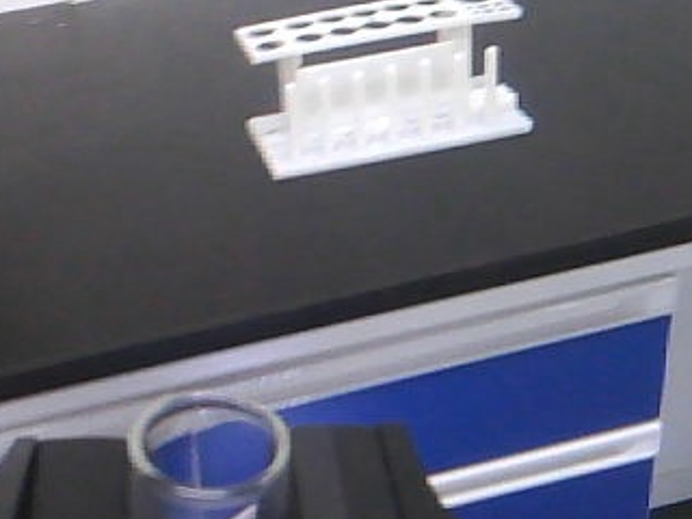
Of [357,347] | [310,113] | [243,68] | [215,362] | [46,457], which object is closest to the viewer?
[46,457]

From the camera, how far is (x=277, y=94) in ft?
3.24

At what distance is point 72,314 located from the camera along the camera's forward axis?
0.70m

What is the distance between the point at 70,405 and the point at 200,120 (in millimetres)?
343

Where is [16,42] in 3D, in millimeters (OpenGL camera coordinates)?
(-365, 243, -1149)

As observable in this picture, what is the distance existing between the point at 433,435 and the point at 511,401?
0.07 m

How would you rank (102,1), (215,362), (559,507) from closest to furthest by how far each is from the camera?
1. (215,362)
2. (559,507)
3. (102,1)

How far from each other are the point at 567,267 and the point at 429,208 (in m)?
0.10

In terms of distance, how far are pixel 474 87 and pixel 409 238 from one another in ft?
0.69

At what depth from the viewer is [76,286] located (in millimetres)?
727

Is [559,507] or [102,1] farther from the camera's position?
[102,1]

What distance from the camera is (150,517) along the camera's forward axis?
10.1 centimetres

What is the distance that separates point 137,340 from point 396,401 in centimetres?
22.2

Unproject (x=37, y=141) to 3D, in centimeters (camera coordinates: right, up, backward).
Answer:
(-27.5, 10.6, -93.0)

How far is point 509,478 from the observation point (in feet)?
2.94

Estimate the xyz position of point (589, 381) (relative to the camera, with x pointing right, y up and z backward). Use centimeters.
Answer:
(18.6, -9.5, -86.7)

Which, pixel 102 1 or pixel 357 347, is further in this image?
pixel 102 1

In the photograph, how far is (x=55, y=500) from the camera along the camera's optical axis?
0.344 feet

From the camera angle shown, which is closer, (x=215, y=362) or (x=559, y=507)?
(x=215, y=362)

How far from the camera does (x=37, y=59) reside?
1.10 meters

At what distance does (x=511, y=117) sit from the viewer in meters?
0.90

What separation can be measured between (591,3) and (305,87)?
16.30 inches

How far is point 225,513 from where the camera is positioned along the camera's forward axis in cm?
10.1
